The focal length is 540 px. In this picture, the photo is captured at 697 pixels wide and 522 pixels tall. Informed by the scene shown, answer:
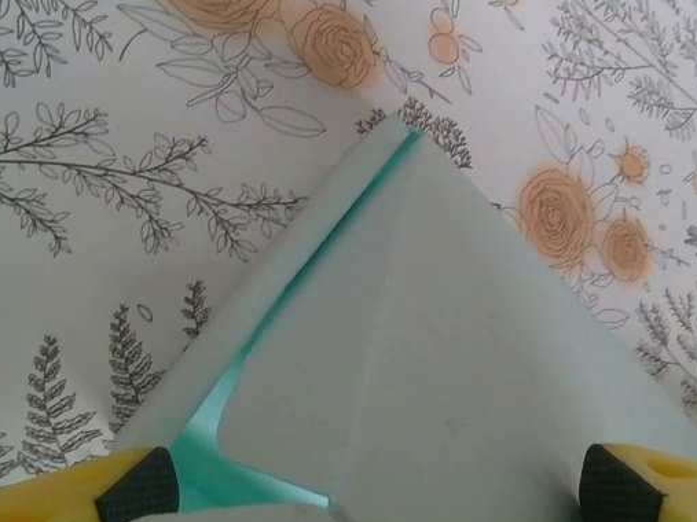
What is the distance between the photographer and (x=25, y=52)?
0.14 m

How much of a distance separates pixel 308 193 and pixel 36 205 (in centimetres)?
7.2

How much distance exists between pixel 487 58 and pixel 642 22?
99 millimetres

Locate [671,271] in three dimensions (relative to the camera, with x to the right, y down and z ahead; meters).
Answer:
(0.147, 0.005, 0.237)

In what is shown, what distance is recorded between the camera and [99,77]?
5.60 inches

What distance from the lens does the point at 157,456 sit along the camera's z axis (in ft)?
0.29

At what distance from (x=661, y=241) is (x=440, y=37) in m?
0.14

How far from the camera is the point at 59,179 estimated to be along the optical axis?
0.447 ft

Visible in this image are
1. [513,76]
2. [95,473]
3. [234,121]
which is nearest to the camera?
[95,473]

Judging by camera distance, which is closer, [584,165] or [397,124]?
[397,124]

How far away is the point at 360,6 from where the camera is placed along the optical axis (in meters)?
0.18

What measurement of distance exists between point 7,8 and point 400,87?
0.11 metres

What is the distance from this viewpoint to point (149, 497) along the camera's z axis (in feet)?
0.28

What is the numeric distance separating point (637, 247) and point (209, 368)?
0.19 meters

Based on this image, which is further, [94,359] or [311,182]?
[311,182]

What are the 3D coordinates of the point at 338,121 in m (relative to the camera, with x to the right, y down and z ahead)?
(-0.003, -0.044, 0.171)

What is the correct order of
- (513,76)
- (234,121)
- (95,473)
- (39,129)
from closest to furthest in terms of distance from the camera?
(95,473), (39,129), (234,121), (513,76)

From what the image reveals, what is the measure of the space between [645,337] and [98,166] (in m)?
0.22

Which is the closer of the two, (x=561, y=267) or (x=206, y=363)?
(x=206, y=363)

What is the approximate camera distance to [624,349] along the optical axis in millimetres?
218

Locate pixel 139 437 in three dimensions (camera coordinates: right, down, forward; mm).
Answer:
(-53, 45, 136)

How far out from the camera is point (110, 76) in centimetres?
14.3

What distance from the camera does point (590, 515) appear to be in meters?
0.09
